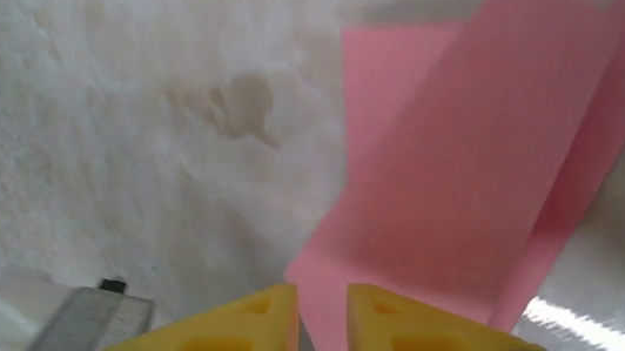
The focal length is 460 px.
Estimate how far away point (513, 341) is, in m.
0.067
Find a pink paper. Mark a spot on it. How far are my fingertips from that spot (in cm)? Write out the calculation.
Where the fingertips would meet: at (324, 305), depth ~ 9.3 cm
Pink paper: at (463, 134), depth ~ 11.3 cm
Forward = object depth - fingertip depth = 11.3 - 9.3 = 2.0 cm
Right of the fingertips ~ 3.4 cm
Down from the fingertips ~ -3.4 cm
Straight-line distance = sqrt(forward**2 + right**2 + down**2) = sqrt(2.0**2 + 3.4**2 + (-3.4)**2) = 5.2 cm
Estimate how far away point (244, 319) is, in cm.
7.3
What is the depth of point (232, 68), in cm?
17.9
